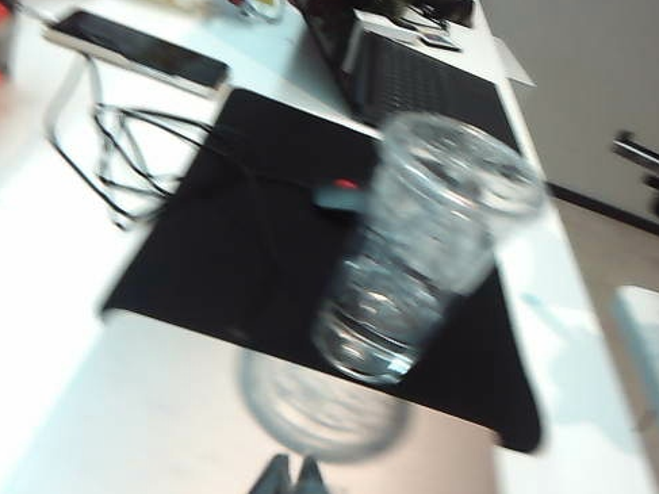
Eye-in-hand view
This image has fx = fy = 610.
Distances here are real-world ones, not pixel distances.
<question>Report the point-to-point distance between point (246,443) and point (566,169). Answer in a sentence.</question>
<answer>The segment joining point (246,443) and point (566,169) has a length of 248.5 cm.</answer>
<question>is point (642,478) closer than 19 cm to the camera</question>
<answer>no</answer>
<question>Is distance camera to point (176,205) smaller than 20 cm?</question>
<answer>no</answer>
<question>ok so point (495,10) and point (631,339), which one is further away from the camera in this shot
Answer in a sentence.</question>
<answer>Depth comparison of point (495,10) and point (631,339): the farther is point (495,10).</answer>
